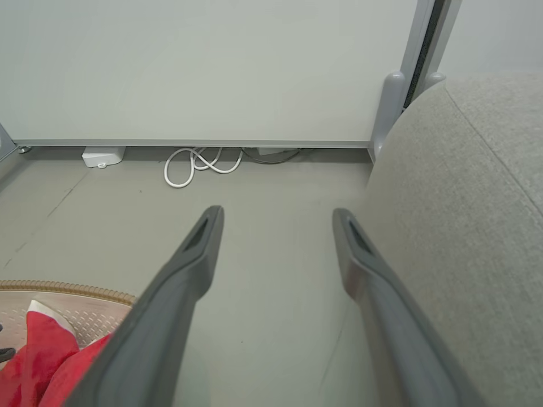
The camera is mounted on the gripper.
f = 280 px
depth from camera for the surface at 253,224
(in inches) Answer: Approximately 23.3 in.
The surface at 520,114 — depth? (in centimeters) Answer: 20.2 cm.
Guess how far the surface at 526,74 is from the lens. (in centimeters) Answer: Close to 25.2 cm.
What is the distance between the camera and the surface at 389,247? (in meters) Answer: About 0.294 m from the camera.
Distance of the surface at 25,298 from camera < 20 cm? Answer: No
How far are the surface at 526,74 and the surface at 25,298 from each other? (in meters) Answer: About 0.611 m.
